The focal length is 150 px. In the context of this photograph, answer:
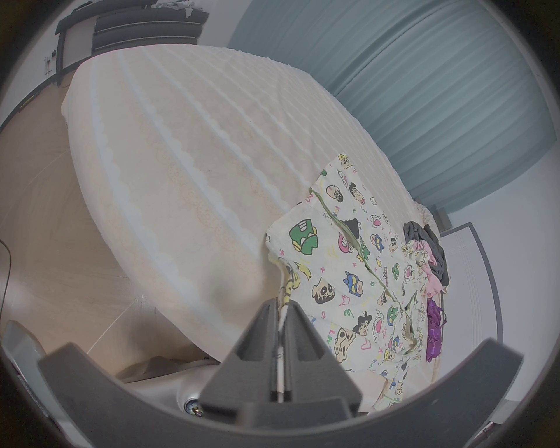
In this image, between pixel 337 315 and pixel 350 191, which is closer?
pixel 337 315

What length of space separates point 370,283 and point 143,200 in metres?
0.351

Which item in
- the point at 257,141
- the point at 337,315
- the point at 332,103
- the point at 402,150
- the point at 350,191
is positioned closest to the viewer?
the point at 337,315

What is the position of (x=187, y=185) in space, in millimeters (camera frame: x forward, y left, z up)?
(141, 96, 40)

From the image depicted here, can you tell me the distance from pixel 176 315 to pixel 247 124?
0.963 ft

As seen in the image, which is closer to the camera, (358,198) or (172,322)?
(172,322)

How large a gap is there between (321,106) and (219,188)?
0.671 metres

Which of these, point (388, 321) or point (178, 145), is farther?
point (388, 321)

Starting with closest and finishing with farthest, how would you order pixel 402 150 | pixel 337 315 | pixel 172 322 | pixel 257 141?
pixel 172 322, pixel 337 315, pixel 257 141, pixel 402 150

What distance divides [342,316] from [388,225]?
336 mm

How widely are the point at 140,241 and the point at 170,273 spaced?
0.042 metres

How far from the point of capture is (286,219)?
0.609ft

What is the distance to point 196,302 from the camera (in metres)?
0.116

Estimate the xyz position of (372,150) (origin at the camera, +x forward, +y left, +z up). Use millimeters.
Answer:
(770, -564, 446)

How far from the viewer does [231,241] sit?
0.147m

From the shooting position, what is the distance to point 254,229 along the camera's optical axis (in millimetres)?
167

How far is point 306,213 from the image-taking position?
20.0cm

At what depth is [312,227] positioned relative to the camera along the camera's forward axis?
20.3 centimetres

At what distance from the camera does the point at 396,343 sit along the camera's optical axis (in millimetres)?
233

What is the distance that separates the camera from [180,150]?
150 millimetres

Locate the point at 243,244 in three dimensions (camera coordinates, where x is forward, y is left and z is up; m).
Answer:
(0.153, 0.037, -0.021)

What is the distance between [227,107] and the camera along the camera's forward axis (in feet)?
0.744

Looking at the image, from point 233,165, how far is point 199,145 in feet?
0.172
